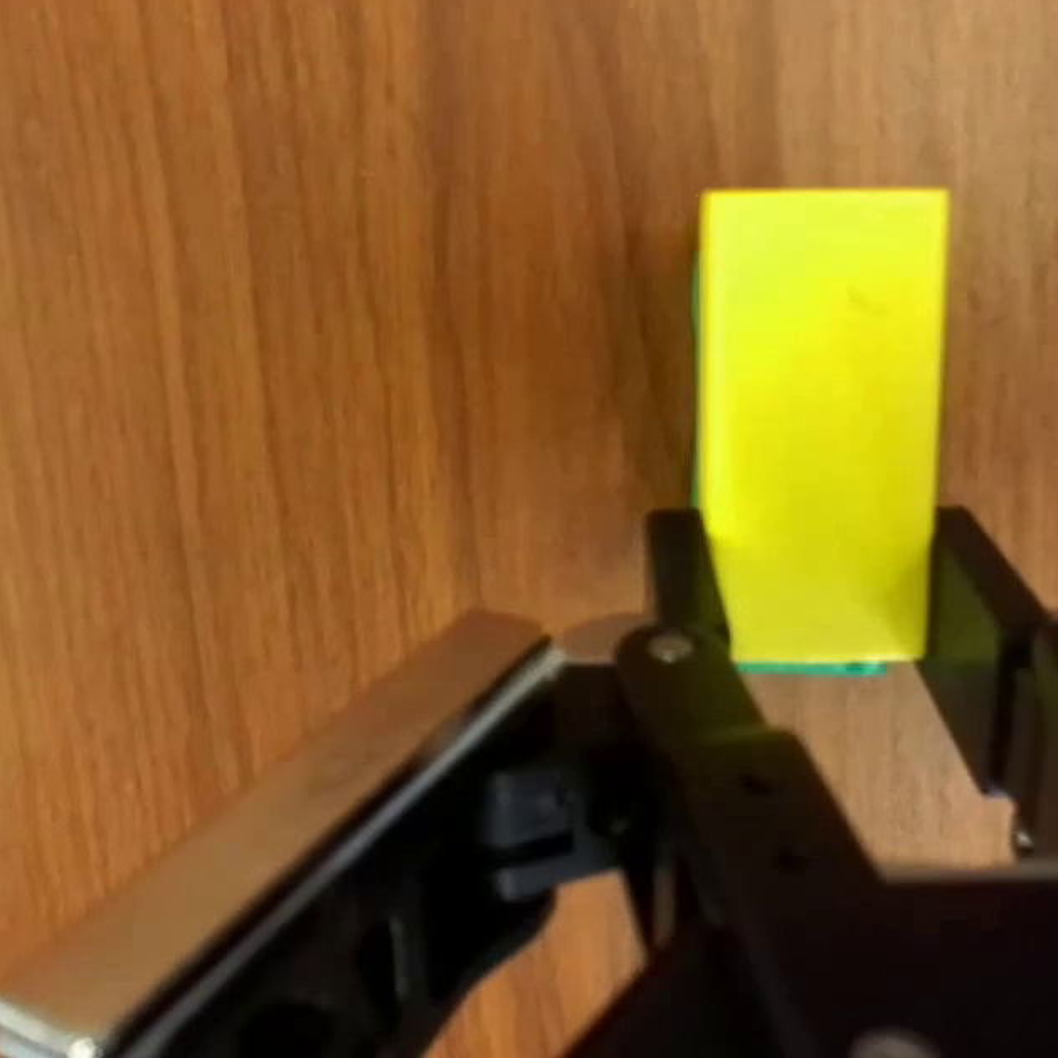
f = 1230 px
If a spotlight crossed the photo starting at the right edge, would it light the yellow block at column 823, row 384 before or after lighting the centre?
before
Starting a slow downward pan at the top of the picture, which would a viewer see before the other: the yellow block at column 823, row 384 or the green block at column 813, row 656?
the yellow block
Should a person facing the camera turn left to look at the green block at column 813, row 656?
yes
